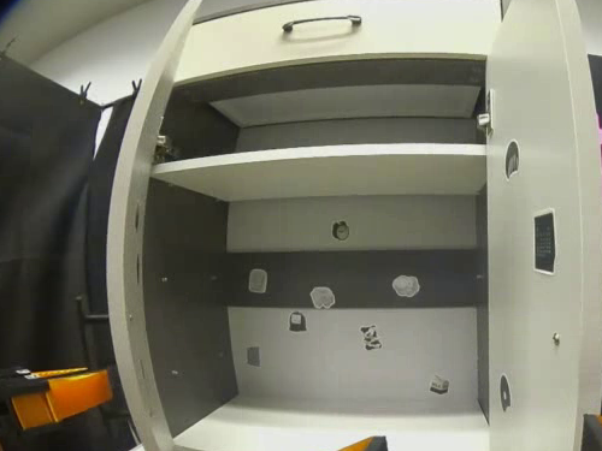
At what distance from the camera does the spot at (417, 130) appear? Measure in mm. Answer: 668 millimetres
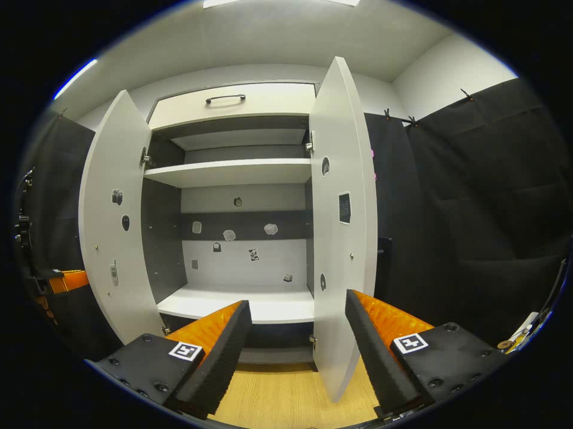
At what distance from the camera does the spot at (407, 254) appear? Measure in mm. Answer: 799 millimetres
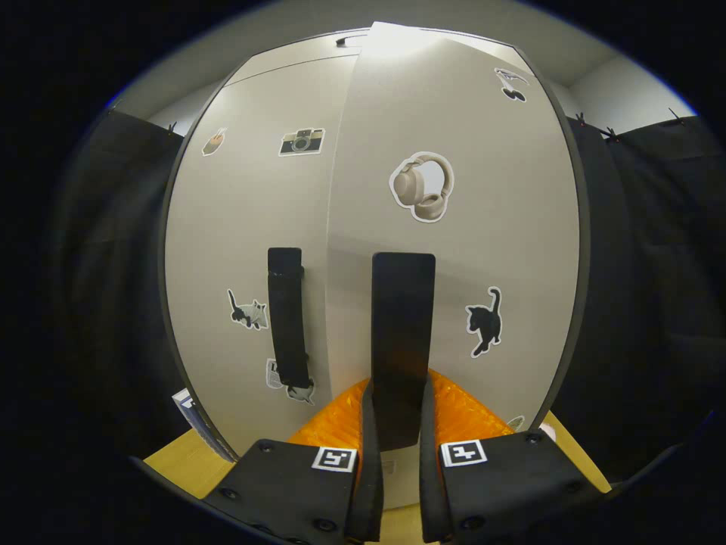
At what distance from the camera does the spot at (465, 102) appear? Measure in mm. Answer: 142 millimetres
